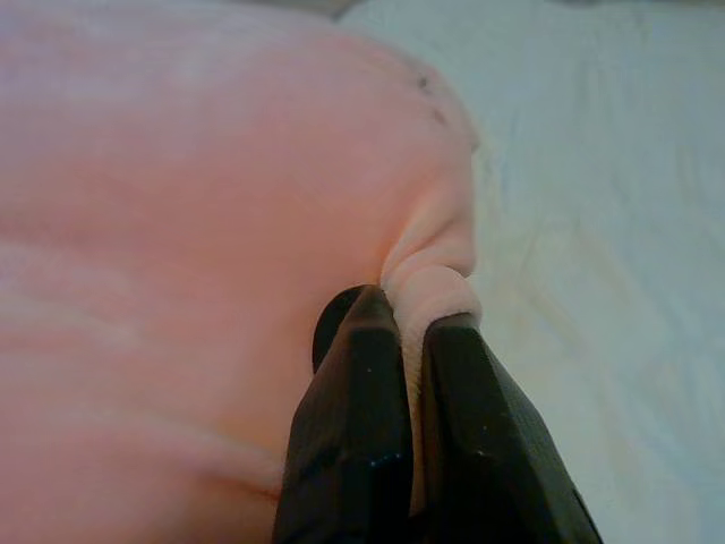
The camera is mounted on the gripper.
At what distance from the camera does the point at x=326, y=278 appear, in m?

0.109

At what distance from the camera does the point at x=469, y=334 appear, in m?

0.072

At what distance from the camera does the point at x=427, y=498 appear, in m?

0.065

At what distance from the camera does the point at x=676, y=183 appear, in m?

0.369

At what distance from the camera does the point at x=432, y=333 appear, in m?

0.073

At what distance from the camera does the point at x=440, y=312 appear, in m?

0.078

